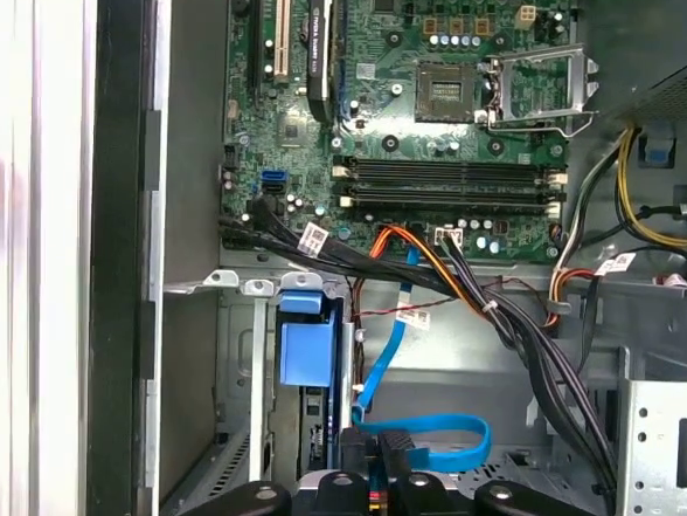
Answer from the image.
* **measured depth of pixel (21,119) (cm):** 36
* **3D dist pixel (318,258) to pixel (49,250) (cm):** 23
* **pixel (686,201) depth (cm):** 34
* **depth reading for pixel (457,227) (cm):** 32
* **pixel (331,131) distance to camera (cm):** 33
